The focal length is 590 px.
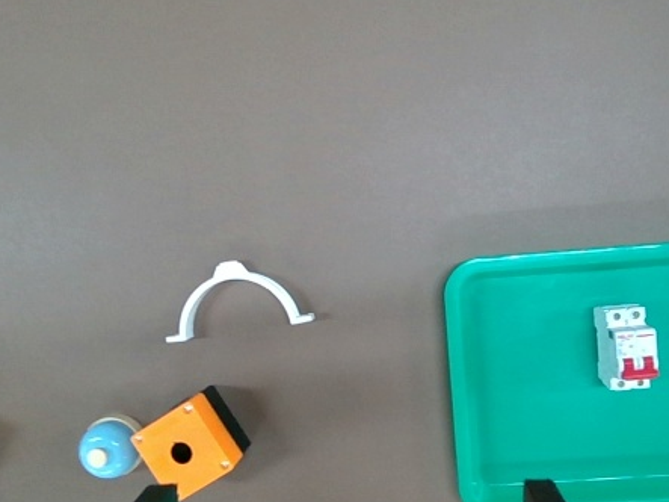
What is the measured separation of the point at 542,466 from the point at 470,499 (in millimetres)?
84

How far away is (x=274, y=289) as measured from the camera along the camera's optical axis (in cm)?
59.4

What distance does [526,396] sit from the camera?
0.57 metres

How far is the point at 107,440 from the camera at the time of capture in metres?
0.61

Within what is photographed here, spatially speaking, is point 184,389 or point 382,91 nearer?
point 382,91

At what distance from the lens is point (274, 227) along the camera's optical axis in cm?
60.7

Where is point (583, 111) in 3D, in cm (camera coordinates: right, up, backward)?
(24.3, 13.6, -55.4)

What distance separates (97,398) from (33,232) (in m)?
0.19

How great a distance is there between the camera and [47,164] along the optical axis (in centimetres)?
64.2

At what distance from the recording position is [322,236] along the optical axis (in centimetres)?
60.0

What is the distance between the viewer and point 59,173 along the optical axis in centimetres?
64.0

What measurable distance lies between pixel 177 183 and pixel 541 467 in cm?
47.5

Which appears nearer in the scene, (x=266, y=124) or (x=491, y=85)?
(x=491, y=85)

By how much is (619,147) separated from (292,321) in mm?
365

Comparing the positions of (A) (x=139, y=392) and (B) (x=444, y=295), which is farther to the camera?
(A) (x=139, y=392)

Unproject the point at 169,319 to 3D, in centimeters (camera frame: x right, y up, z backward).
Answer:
(-17.1, -7.3, -62.9)

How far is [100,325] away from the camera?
2.103ft

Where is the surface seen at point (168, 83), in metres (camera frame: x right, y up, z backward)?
(-0.167, 0.169, -0.618)

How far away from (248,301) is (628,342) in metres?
0.37

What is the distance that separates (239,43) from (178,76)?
0.231ft

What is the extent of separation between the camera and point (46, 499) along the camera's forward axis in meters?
0.66
